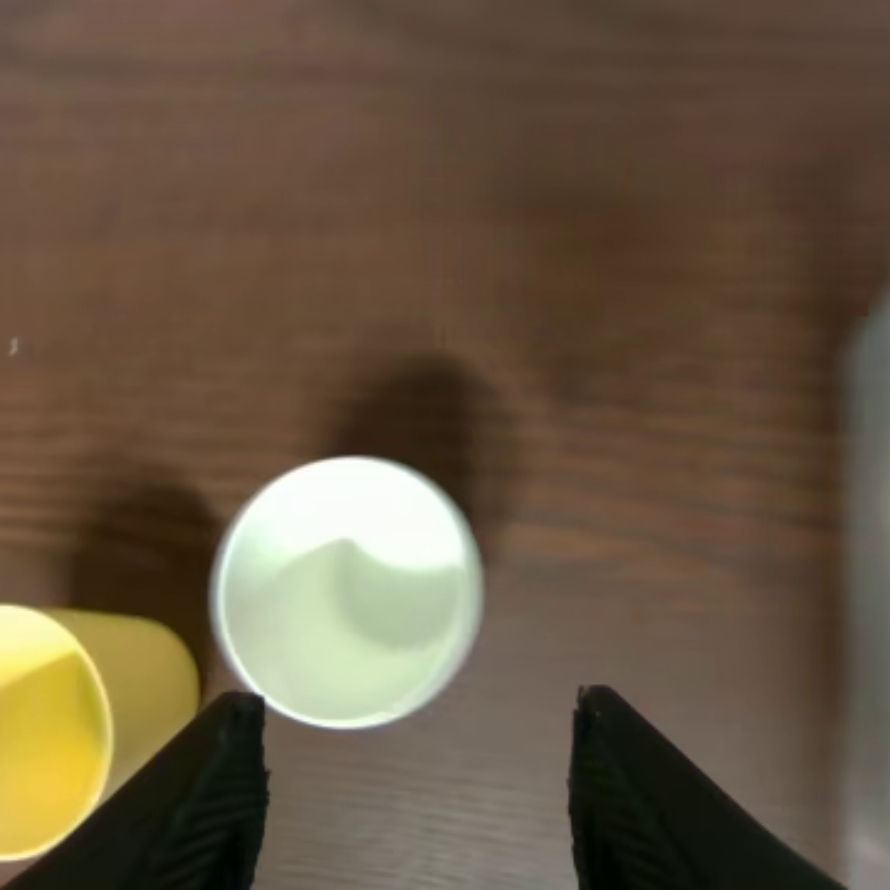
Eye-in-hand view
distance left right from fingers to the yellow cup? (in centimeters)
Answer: left by 13.3 cm
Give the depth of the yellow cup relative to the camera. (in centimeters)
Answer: 30.4 cm
